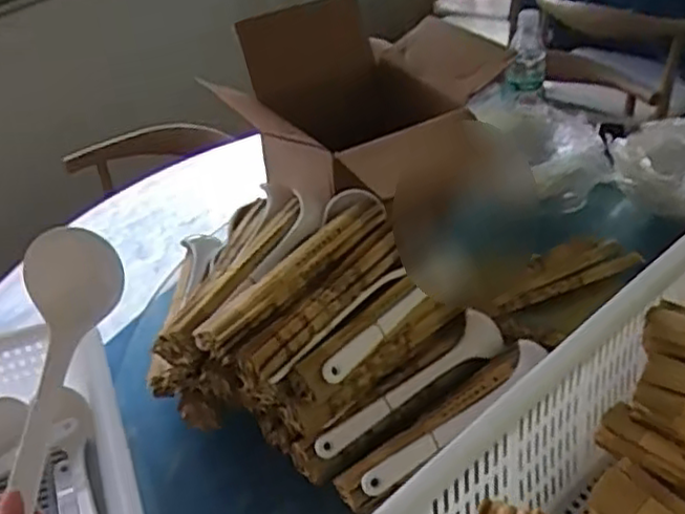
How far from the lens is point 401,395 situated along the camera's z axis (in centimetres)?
76.7

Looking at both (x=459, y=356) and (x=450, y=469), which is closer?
(x=450, y=469)

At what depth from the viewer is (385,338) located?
77.5 cm

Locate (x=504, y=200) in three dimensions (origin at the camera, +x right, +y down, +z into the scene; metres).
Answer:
(0.230, -0.080, 1.034)

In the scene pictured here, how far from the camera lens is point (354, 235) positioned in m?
0.804

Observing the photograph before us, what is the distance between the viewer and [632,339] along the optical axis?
2.218 ft

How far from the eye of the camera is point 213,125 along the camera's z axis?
5.327 feet

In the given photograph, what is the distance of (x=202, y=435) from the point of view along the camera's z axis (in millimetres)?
827

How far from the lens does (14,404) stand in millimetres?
803

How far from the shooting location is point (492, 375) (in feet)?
2.525

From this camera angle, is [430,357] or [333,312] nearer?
[333,312]

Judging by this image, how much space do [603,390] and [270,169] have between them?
0.477m

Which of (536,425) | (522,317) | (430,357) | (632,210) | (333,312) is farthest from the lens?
(632,210)

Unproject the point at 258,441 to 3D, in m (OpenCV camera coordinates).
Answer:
(-0.096, 0.210, 0.823)

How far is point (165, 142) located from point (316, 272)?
107.5cm

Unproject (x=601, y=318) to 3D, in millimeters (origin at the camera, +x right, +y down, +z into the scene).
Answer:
(234, 55, 656)

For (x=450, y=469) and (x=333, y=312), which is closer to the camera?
(x=450, y=469)

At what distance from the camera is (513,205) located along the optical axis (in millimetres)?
1044

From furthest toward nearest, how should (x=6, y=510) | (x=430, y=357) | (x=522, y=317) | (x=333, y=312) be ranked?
(x=522, y=317), (x=430, y=357), (x=333, y=312), (x=6, y=510)

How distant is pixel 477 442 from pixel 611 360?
0.624 ft

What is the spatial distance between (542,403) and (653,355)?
0.127m

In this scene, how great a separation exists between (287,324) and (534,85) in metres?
0.800
